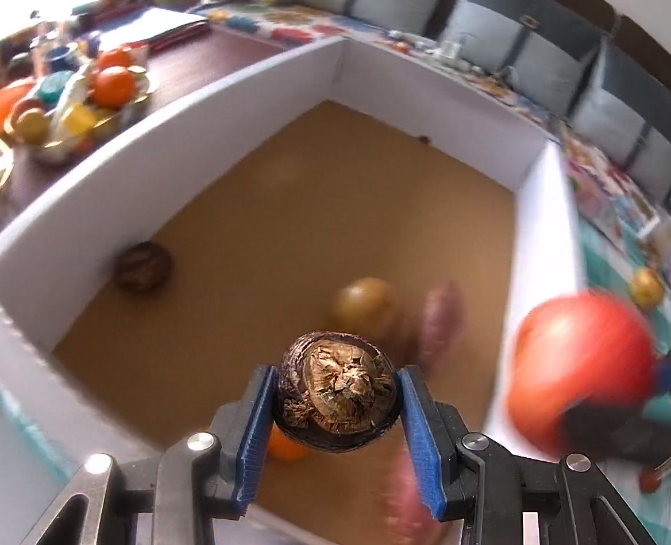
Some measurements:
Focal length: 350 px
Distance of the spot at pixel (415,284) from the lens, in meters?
It's roughly 0.287 meters from the lens.
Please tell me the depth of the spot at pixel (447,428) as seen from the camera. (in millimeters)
81 millimeters or so.
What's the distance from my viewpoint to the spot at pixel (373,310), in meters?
The spot at pixel (373,310) sits about 0.216 meters away.
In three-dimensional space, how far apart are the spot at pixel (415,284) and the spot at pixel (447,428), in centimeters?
Looks like 21.2 centimeters.
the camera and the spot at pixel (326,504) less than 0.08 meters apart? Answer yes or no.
No
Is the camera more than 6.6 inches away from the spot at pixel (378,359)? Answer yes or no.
No
